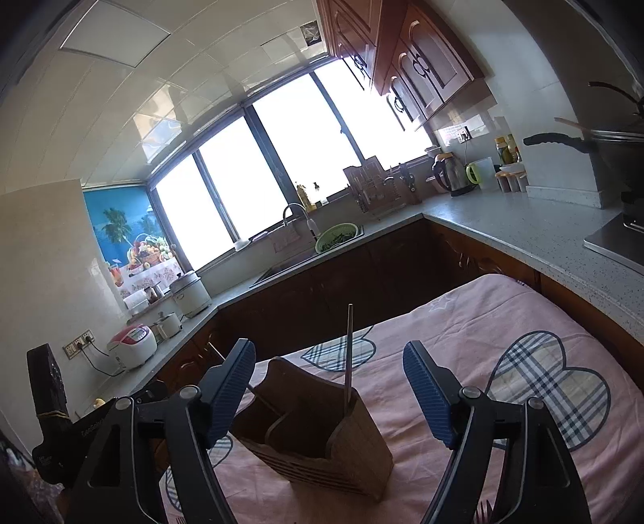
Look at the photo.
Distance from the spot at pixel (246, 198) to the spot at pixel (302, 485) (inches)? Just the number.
86.3

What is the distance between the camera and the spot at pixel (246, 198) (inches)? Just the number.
81.8

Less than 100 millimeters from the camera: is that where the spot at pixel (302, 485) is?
nope

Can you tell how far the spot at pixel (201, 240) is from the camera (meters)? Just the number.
2.208

